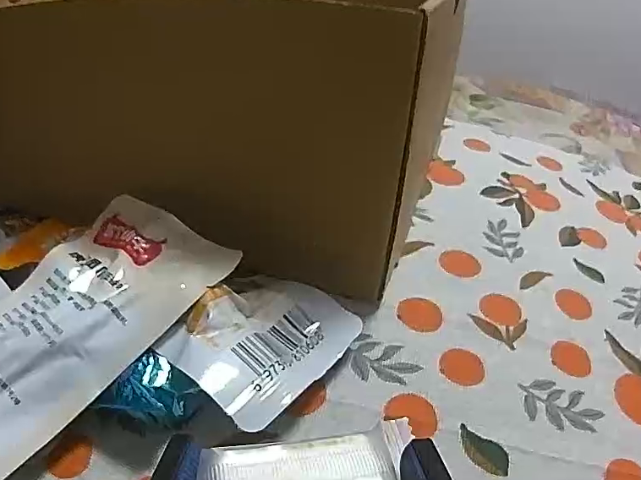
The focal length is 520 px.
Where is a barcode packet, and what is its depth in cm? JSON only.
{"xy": [254, 342], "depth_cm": 17.2}
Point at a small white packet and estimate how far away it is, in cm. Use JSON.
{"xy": [24, 368], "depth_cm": 15.7}
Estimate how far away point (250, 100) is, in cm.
17.4
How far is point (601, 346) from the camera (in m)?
0.210
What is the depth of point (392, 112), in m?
0.160
